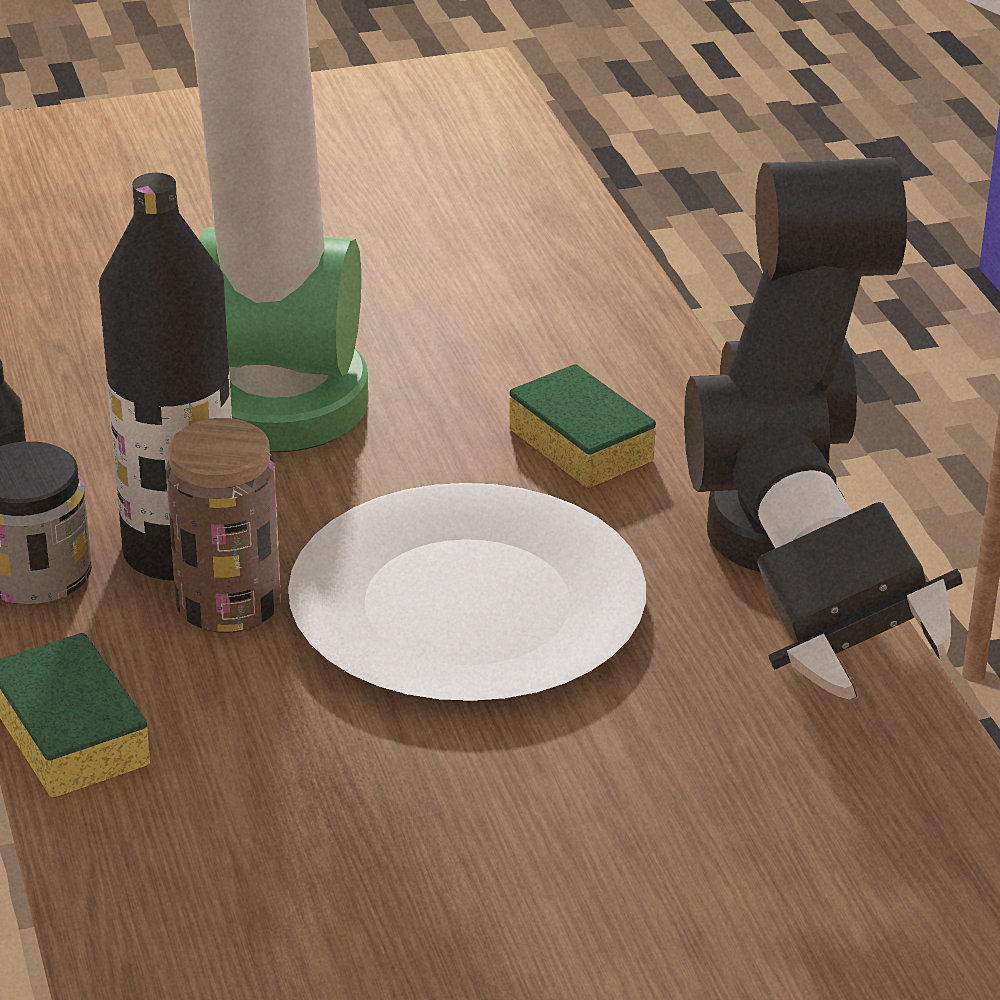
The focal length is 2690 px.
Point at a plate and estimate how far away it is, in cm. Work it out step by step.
Location: (467, 591)
Endpoints: (289, 592), (645, 592)
Size in pixels = 645 - 289 = 356 px
True size ~ 26.0 cm
Depth = focal length * true size / size in pixels = 2690 * 26.0 / 356 = 196.5 cm
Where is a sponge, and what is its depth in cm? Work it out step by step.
Location: (71, 715)
Endpoints: (11, 733), (127, 693)
Size in pixels = sqrt((127 - 11)**2 + (733 - 693)**2) = 123 px
True size ~ 8.5 cm
Depth = focal length * true size / size in pixels = 2690 * 8.5 / 123 = 185.9 cm
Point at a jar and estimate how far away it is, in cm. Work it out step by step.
Location: (223, 525)
Endpoints: (217, 418), (228, 632)
Size in pixels = sqrt((228 - 217)**2 + (632 - 418)**2) = 214 px
True size ~ 15.6 cm
Depth = focal length * true size / size in pixels = 2690 * 15.6 / 214 = 196.1 cm
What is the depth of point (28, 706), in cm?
182.1
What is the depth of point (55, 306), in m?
2.318
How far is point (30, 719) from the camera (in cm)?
181.0
